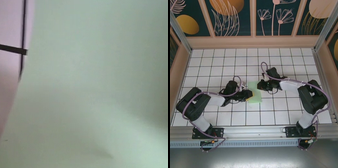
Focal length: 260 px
Query: Can you tell how far point <108, 47> is from the camera?
(A) 21 cm (B) 13 cm
Result: (B) 13 cm
Query: How far does the paper at <115, 66> sit from point <110, 7> in centimeters? No need to be exact.
Result: 3 cm.
Query: Is the paper at <115, 66> less than 20 cm out from the lens?
(A) No (B) Yes
Result: (B) Yes
Query: Give me the range from the camera to point <46, 121>.
(A) 32 cm (B) 16 cm
Result: (B) 16 cm
Query: Point <167, 37> is how far from the camera?
(A) 11 cm (B) 35 cm (C) 20 cm
Result: (A) 11 cm
Query: am i right that point <6, 105> is further from camera than point <165, 104>
(A) Yes (B) No
Result: (A) Yes
